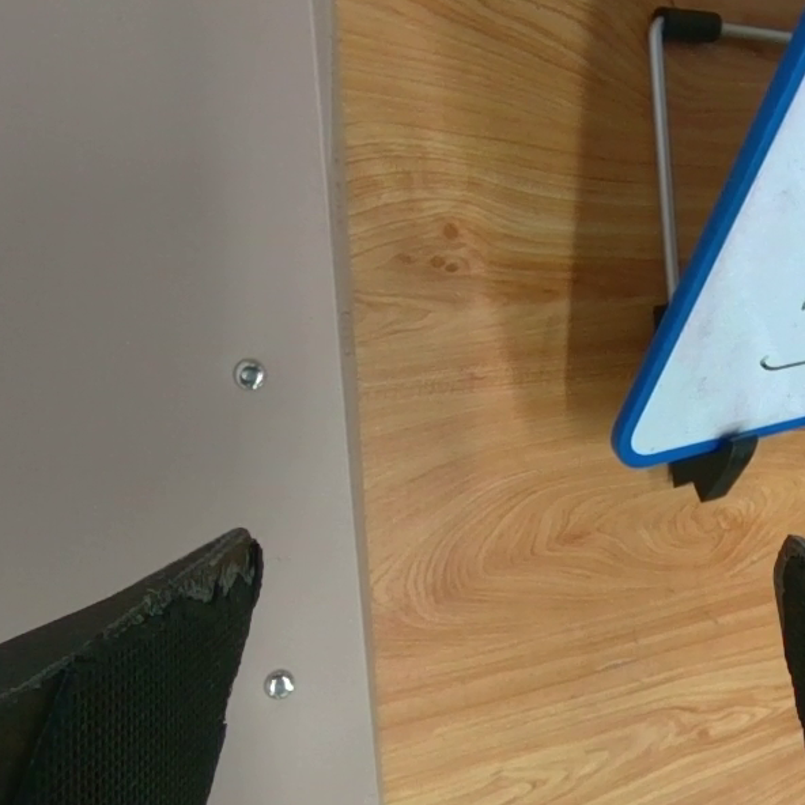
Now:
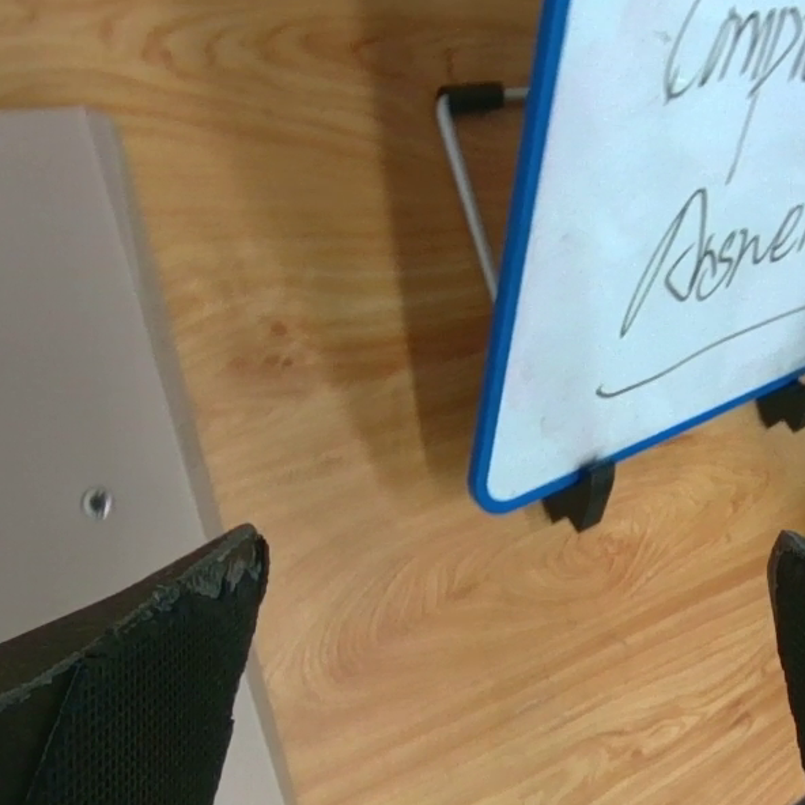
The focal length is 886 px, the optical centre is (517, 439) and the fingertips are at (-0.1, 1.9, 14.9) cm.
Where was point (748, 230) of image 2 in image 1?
out of view
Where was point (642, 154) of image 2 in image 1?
out of view
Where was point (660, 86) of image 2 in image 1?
out of view
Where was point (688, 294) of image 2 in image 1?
out of view
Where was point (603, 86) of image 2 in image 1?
out of view
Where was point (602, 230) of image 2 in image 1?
out of view
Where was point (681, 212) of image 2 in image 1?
out of view
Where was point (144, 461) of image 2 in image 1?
[301, 340]
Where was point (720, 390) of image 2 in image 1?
out of view
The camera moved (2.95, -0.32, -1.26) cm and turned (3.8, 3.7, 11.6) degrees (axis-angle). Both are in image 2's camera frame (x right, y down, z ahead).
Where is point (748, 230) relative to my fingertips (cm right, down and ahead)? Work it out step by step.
In image 1: out of view, so can't triangulate
Depth by eye ≈ 32.9 cm
Right of the camera = (x - centre x) · depth / focal length = (748 - 517) · 32.9 / 886 = 8.6 cm
Down from the camera = (y - centre y) · depth / focal length = (230 - 439) · 32.9 / 886 = -7.8 cm
Offset = (right, down, depth) - fingertips = (8.6, -7.8, 32.9) - (-0.1, 1.9, 14.9) = (8.7, -9.7, 18.0) cm
Between the fingers? no
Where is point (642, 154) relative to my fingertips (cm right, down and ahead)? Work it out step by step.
In image 1: out of view, so can't triangulate
Depth by eye ≈ 26.4 cm
Right of the camera = (x - centre x) · depth / focal length = (642 - 517) · 26.4 / 886 = 3.7 cm
Down from the camera = (y - centre y) · depth / focal length = (154 - 439) · 26.4 / 886 = -8.5 cm
Offset = (right, down, depth) - fingertips = (3.7, -8.5, 26.4) - (-0.1, 1.9, 14.9) = (3.8, -10.4, 11.5) cm
Between the fingers? no
